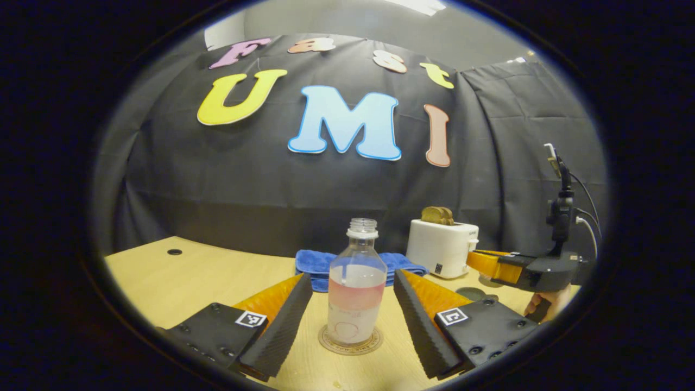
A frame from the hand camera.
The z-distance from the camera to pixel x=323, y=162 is 52.5 cm.
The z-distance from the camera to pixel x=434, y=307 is 7.3 cm.
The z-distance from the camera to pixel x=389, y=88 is 58.4 cm.
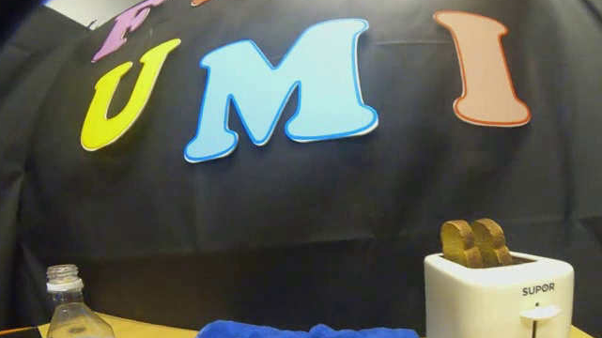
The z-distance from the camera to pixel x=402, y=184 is 44.5 cm.
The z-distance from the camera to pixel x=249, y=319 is 46.2 cm.
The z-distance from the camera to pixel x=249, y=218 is 48.4 cm.
